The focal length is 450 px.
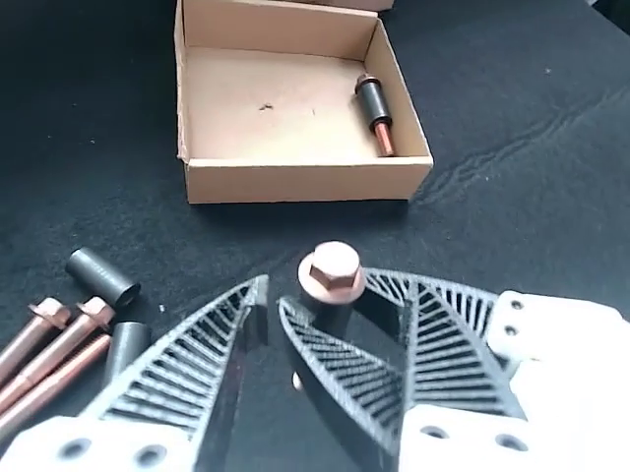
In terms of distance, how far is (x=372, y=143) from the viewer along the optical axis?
0.329 metres

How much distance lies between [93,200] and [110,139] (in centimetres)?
4.6

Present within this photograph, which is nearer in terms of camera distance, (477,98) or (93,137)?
(93,137)

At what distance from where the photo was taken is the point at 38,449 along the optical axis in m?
0.073

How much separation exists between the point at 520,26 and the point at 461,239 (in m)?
0.302

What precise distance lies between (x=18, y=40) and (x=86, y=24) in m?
0.048

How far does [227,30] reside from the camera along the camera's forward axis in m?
0.336

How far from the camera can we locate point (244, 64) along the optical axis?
0.343 metres

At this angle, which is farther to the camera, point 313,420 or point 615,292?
point 615,292

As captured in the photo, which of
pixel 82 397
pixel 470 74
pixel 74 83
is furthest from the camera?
pixel 470 74

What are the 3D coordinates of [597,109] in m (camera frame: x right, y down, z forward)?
(0.278, -0.111, 0.427)

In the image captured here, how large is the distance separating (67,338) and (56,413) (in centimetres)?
3.3

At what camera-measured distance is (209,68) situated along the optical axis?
33.1cm

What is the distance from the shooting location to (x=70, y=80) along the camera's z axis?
29.9cm

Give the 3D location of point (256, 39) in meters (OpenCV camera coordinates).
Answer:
(-0.038, -0.144, 0.346)

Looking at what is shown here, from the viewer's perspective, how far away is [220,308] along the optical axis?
11.9cm

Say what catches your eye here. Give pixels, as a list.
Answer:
- copper hex-head bolt [331, 270]
- upright black cylindrical sleeve [333, 313]

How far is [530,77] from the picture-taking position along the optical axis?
43.0 cm
